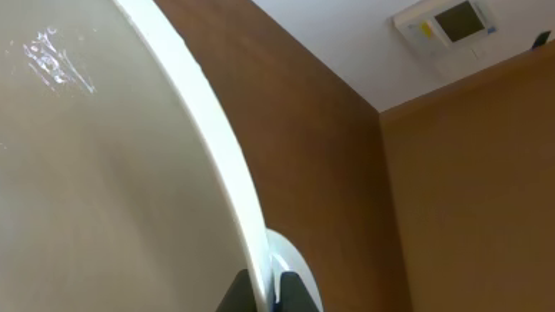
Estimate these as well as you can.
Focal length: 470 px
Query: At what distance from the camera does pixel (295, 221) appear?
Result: 56.9 centimeters
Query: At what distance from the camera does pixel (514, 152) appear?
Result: 77.6 centimeters
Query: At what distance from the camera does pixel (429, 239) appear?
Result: 81.2 centimeters
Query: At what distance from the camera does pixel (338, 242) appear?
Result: 63.8 centimeters
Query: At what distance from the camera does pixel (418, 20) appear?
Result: 71.0 centimeters
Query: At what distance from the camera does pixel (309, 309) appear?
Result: 7.7 centimeters
